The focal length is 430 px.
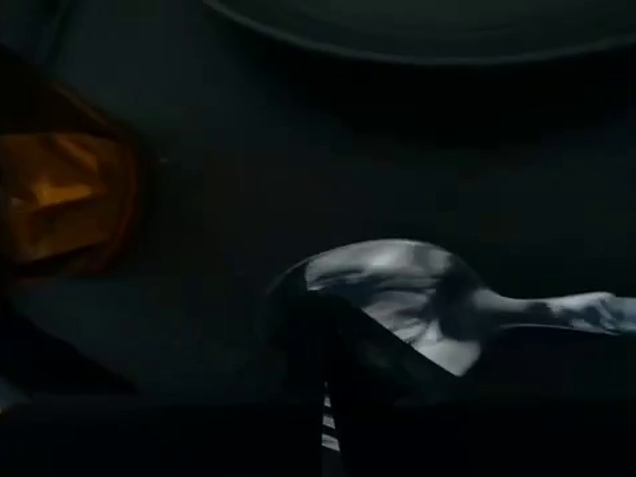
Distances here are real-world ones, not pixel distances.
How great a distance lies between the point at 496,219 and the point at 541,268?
0.057 feet

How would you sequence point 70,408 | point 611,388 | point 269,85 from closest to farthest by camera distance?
point 70,408 → point 611,388 → point 269,85

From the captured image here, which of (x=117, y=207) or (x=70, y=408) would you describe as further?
(x=117, y=207)

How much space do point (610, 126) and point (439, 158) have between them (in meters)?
0.043

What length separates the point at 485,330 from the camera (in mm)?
118

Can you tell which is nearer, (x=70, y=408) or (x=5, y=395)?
(x=70, y=408)

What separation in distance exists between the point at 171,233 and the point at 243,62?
0.199 ft

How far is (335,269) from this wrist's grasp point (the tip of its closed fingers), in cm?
1.8

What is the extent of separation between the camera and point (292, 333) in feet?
0.263

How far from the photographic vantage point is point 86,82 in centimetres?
15.0

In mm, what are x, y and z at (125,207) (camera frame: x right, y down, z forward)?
(-62, -10, 134)

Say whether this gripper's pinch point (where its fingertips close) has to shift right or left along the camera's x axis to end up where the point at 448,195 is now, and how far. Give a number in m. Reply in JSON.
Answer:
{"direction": "right", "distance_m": 0.034}

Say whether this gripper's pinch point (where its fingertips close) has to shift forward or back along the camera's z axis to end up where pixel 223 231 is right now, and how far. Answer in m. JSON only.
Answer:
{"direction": "forward", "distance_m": 0.026}

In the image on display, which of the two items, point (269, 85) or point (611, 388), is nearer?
point (611, 388)

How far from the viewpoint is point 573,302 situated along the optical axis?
0.375 feet

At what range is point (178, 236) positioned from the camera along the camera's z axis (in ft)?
0.456

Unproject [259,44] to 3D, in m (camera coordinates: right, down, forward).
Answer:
(-0.019, -0.063, 0.137)

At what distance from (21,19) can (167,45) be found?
0.064m

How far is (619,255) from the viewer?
114 mm

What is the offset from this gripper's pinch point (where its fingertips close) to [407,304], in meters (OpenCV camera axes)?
(0.021, -0.002, 0.010)

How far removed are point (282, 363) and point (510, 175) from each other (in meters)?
0.087

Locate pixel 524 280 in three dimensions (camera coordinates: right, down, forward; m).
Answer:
(0.055, 0.011, 0.118)

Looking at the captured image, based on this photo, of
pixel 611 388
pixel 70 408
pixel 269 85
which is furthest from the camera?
pixel 269 85

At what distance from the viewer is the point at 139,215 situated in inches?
5.55

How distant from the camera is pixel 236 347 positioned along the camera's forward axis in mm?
132

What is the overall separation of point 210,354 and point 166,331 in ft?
0.056

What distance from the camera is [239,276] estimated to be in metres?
0.134
